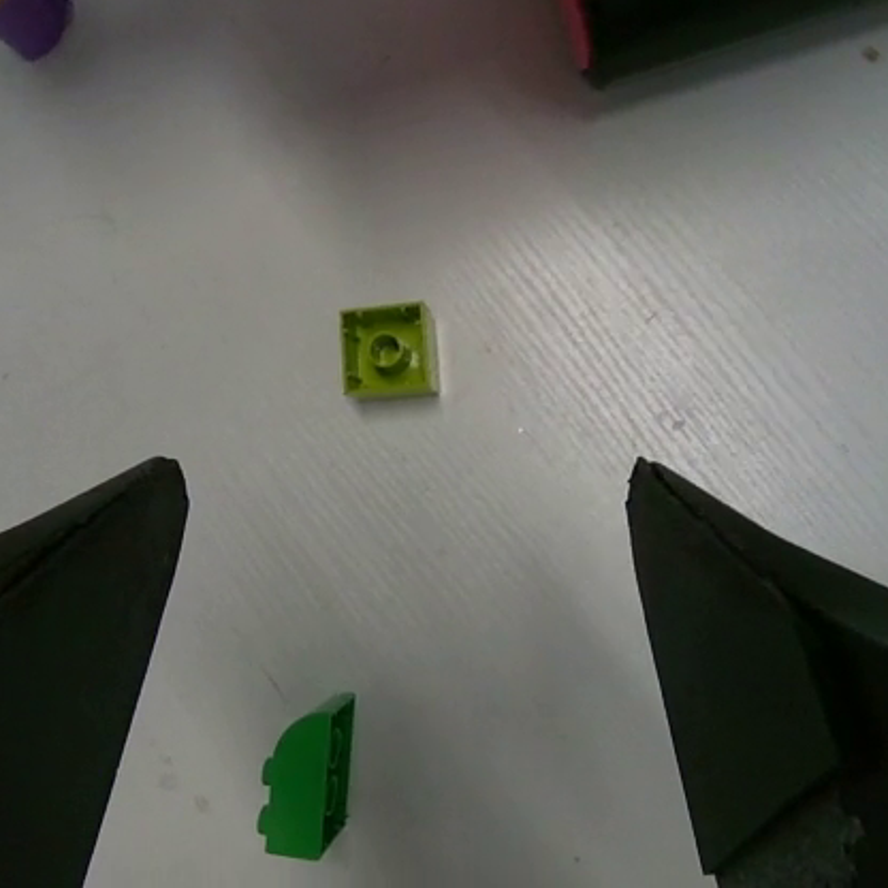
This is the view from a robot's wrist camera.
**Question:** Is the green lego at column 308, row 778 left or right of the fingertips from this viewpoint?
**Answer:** left

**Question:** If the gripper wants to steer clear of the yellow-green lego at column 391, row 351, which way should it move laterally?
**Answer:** right

